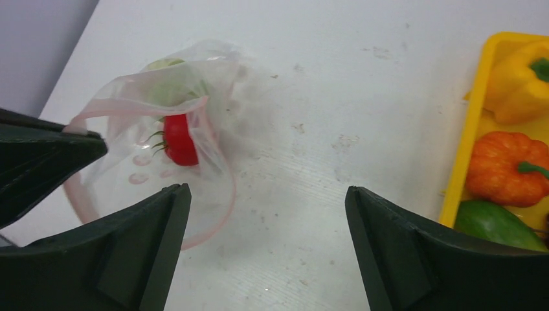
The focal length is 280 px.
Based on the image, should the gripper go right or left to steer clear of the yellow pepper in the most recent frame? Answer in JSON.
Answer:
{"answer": "left"}
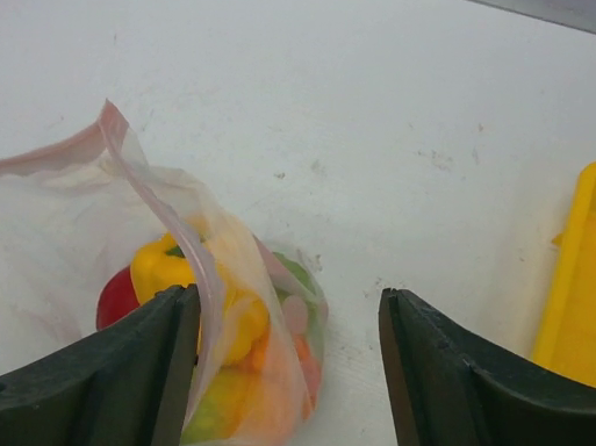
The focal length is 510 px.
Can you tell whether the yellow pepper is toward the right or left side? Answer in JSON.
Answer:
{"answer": "left"}
